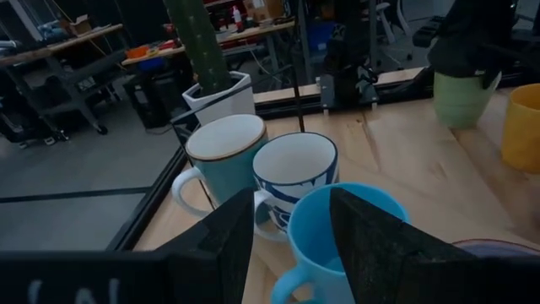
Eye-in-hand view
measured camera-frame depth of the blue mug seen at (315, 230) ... 0.240 m
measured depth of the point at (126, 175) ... 2.425 m
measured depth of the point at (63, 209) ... 2.196 m
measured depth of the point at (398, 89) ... 0.608 m
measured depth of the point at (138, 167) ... 2.482 m
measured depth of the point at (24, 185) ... 2.691 m
